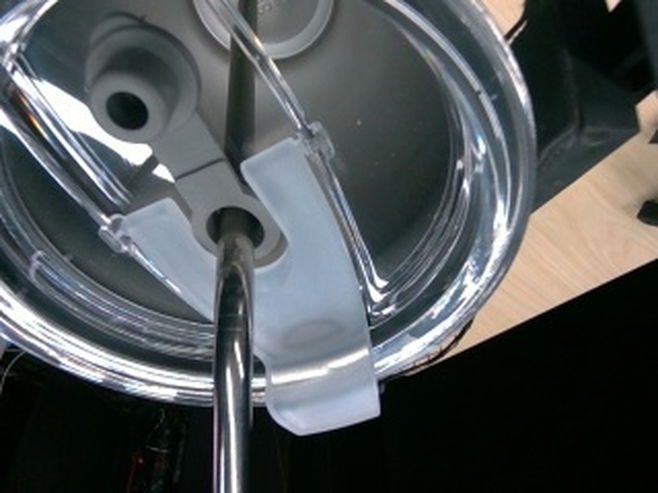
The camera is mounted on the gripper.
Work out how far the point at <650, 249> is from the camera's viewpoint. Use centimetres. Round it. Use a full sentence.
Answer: The point at <650, 249> lies at roughly 53 cm from the camera.
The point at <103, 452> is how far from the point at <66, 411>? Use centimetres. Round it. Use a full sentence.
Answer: From the point at <66, 411> to the point at <103, 452> it is 22 cm.
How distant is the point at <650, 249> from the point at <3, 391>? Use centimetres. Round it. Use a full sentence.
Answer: The point at <3, 391> and the point at <650, 249> sit about 198 cm from each other.
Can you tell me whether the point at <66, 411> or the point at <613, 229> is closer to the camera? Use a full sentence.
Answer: The nearer to the camera, of the point at <66, 411> and the point at <613, 229>, is the point at <613, 229>.
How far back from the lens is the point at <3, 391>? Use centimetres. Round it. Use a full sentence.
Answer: The photo places the point at <3, 391> at a depth of 158 cm.
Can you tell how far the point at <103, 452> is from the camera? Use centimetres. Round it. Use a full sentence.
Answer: The point at <103, 452> is at a depth of 158 cm.
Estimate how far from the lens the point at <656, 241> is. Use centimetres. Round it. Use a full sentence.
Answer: Along the camera's viewing axis, the point at <656, 241> is 52 cm out.
